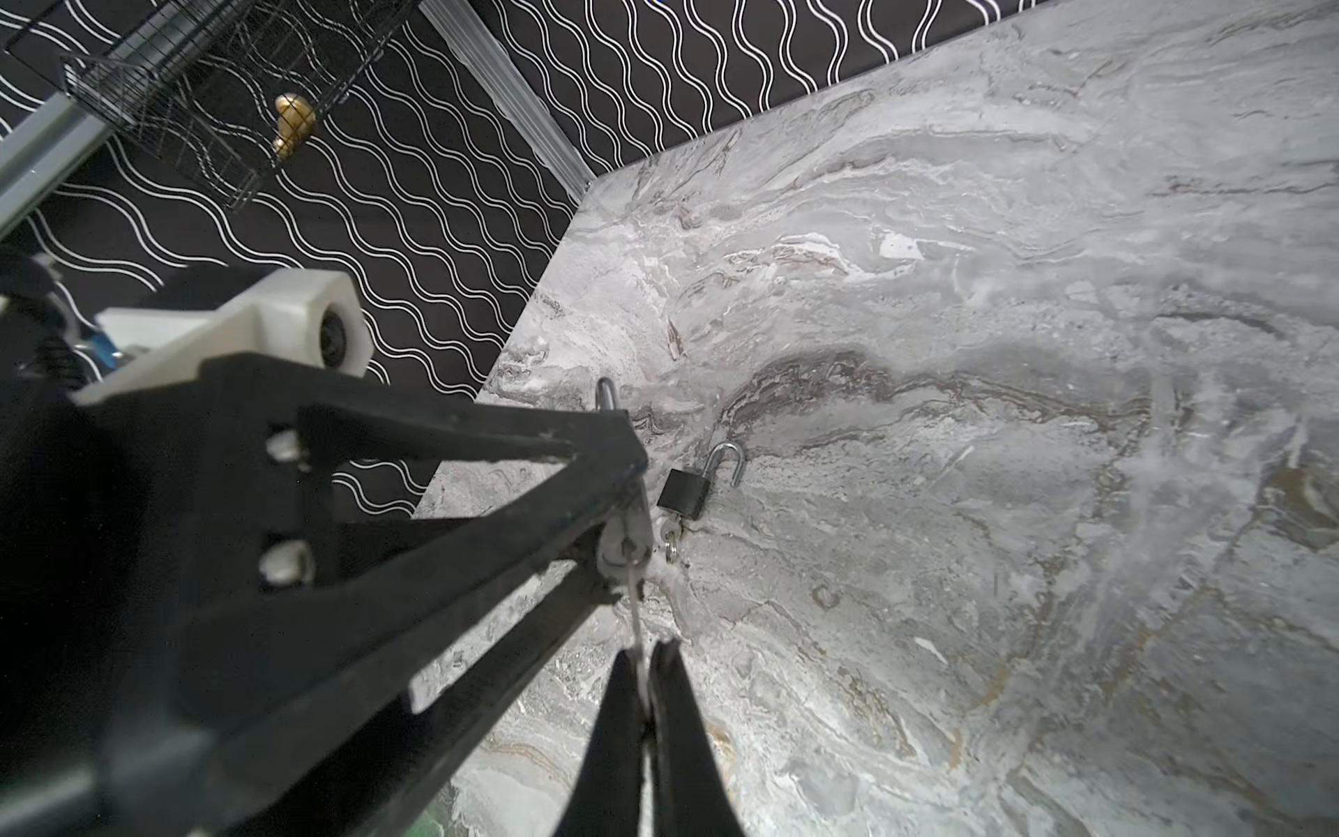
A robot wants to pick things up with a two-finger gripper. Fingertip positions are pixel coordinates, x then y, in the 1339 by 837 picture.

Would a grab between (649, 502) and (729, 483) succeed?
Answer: Yes

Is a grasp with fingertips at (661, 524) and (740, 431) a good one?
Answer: Yes

